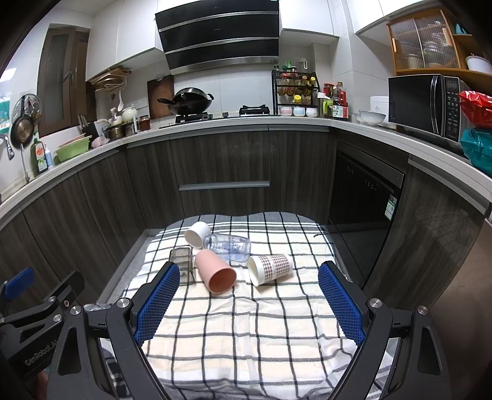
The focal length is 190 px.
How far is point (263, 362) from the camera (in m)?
0.264
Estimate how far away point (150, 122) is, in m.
1.465
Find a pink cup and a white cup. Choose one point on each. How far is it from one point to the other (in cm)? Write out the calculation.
Pink cup: pixel (221, 281), depth ≈ 43.6 cm
White cup: pixel (195, 234), depth ≈ 54.2 cm
Gap in the image plane ≈ 13.6 cm
Depth gap = 54.2 - 43.6 = 10.6 cm
Straight-line distance = √(gap in the image plane² + depth gap²) = √(13.6² + 10.6²) = 17.2 cm
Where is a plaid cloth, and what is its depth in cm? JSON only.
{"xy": [274, 339], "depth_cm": 30.7}
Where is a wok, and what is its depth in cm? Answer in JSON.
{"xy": [190, 100], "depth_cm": 107.0}
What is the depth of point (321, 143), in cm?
101.8
